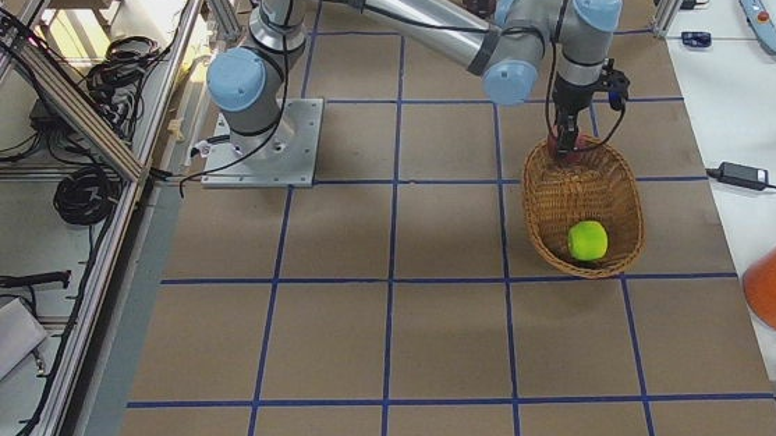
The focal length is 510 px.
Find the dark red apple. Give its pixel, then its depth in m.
(481, 3), 1.263 m
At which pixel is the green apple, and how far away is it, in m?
(588, 240), 1.005 m
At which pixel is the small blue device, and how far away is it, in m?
(688, 38), 1.493 m
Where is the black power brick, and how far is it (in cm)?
(727, 172), 126.4 cm
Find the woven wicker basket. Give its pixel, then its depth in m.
(584, 215), 1.118 m
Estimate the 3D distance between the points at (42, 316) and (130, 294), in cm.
26.7
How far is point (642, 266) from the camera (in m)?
1.07
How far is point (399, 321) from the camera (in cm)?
102.4
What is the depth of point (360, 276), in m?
1.07
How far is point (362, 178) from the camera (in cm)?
118.8
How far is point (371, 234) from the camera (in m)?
1.12
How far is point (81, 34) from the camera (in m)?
2.36
